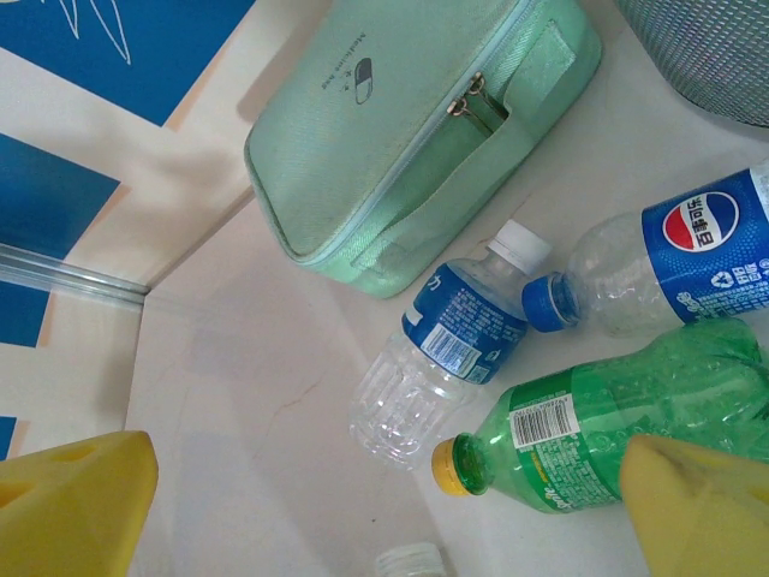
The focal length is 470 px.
- If a person described the white-capped bottle at (445, 348) as being to the left of the Pepsi bottle at (672, 257) here, did they get it right? Answer in JSON.
- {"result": "yes"}
- If a pointer landed on the white-capped bottle at (445, 348) when it was meant for the Pepsi bottle at (672, 257), which direction would correct it, left or right? Answer in JSON.
- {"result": "right"}
